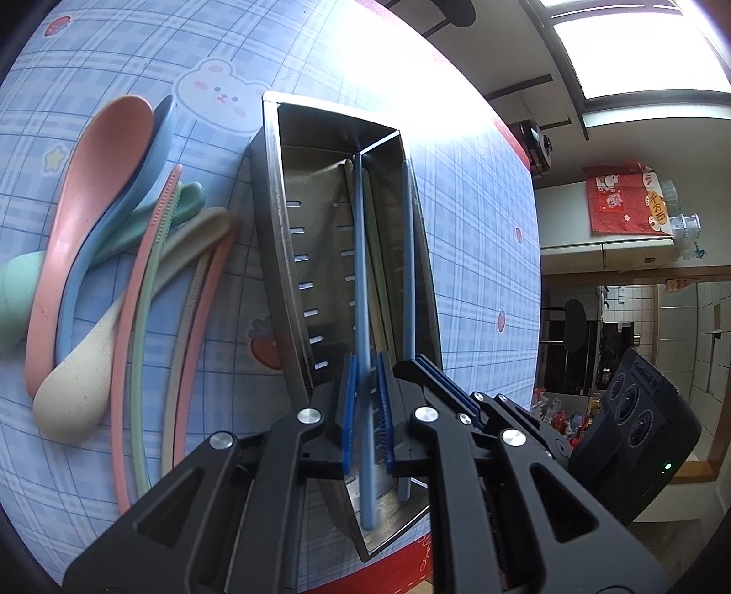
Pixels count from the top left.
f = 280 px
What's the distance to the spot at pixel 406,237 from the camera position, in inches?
Depth: 5.8 inches.
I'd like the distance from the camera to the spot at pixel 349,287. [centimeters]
That's 17.7 centimeters.
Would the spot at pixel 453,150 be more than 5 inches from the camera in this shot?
yes
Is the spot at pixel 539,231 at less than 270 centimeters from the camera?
yes
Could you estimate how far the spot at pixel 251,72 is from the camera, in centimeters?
12.9 centimeters or so.
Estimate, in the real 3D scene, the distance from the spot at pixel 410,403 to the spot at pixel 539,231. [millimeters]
That's roughly 1869 millimeters.
